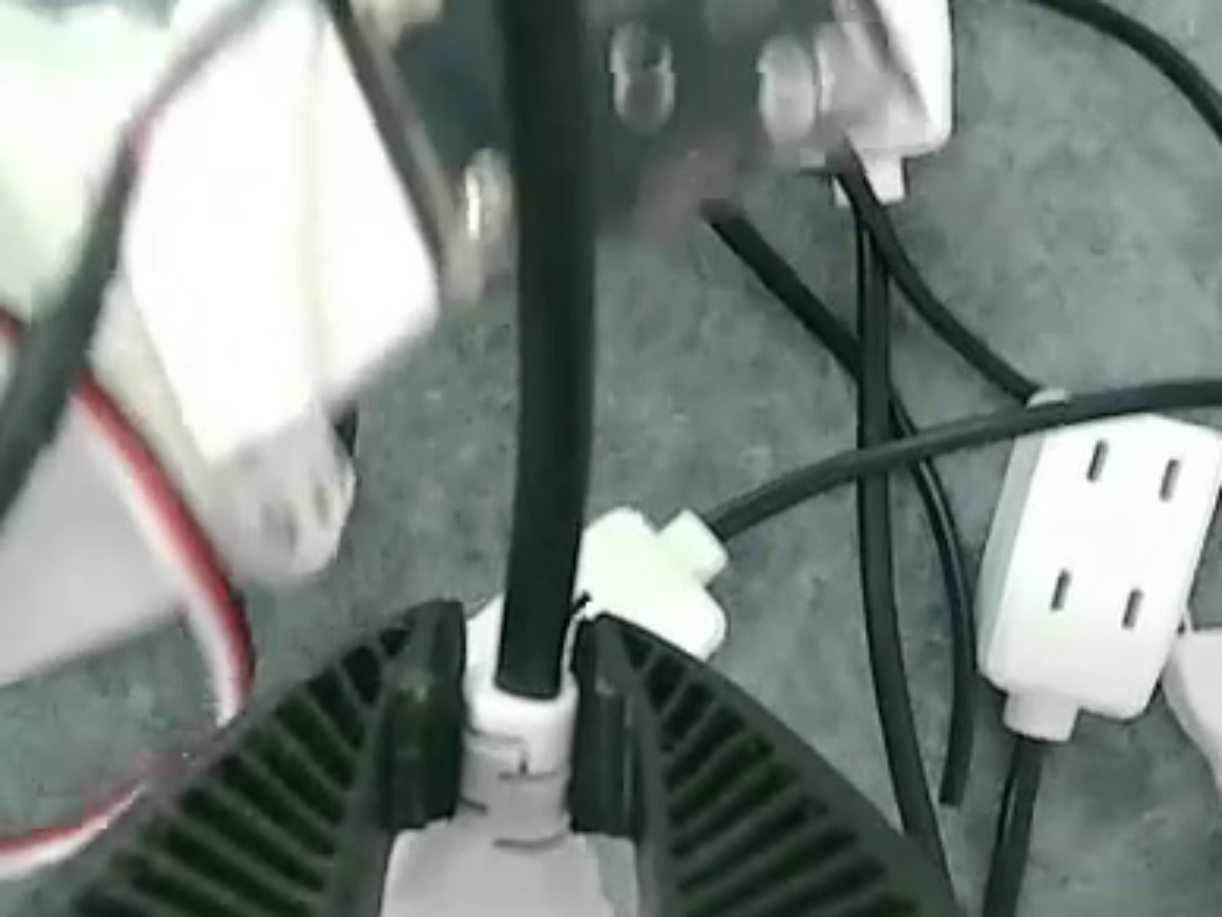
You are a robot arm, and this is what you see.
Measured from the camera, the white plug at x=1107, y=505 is 0.230m away.
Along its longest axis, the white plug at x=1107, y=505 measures 0.057m.
